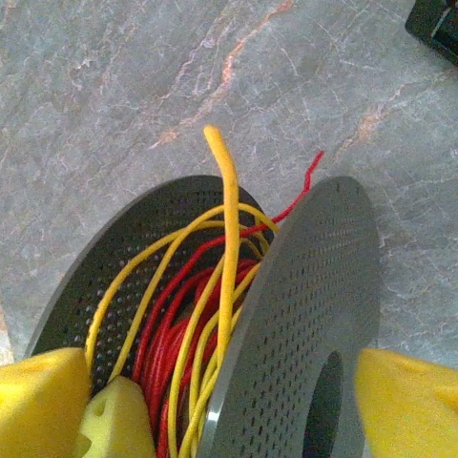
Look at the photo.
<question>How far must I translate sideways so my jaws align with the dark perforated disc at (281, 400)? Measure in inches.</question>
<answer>right 0.6 inches</answer>
